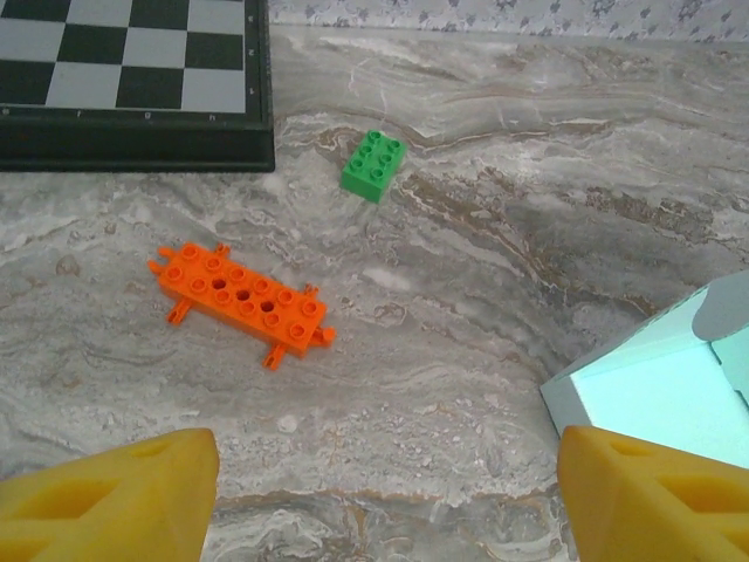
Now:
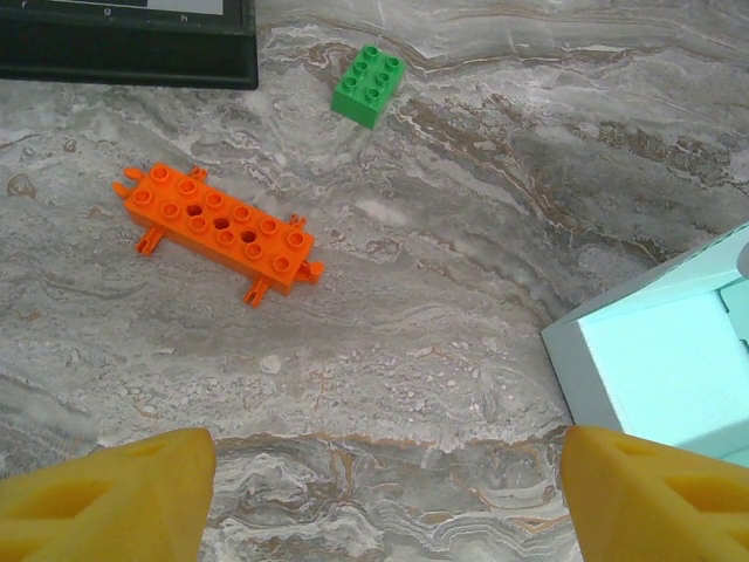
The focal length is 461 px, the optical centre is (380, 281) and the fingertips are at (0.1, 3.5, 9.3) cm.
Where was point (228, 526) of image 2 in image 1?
out of view
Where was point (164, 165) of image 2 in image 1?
[193, 244]
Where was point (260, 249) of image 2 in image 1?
[278, 318]
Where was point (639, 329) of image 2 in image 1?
[634, 382]
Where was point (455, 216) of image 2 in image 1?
[455, 280]
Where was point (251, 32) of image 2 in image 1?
[269, 126]
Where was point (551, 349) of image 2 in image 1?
[550, 404]
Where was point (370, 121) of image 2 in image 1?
[375, 196]
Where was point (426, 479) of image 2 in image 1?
[435, 533]
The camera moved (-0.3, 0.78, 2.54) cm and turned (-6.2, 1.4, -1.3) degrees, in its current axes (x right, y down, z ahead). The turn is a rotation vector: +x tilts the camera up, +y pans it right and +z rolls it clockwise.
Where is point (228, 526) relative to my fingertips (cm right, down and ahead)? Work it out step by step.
In image 1: out of view, so can't triangulate
Estimated depth: about 21.2 cm
Right of the camera: about -7.1 cm
Down from the camera: about 11.4 cm
From the fingertips = (right, down, depth) - fingertips = (-7.1, 11.4, 21.2) - (0.1, 3.5, 9.3) = (-7.2, 7.9, 11.9) cm
Between the fingers? no
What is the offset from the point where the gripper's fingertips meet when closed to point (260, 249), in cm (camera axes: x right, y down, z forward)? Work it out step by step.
In image 1: (278, 318)
Lens distortion: small
Without the rotation = (278, 318) rotated by (6.2, -1.4, 1.3) degrees = (266, 266)
Disparity in y = 266 - 249 = 17 px
Pixels from centre = 266 - 281 = -15 px
Depth = (focal length * move down - pixels from centre * move ahead) / disparity = (461 * 0.78 - (-15) * 2.54) / 17 = (359.58 - (-38.1)) / 17 = 397.68 / 17 = 23.4 cm
Right of the camera = (x - centre x) * depth / focal length = (260 - 380) * 23.4 / 461 = -6.1 cm
Down from the camera = (y - centre y) * depth / focal length = (249 - 281) * 23.4 / 461 = -1.6 cm
From the fingertips = (right, down, depth) - fingertips = (-6.1, -1.6, 23.4) - (0.1, 3.5, 9.3) = (-6.2, -5.1, 14.1) cm
Between the fingers? no
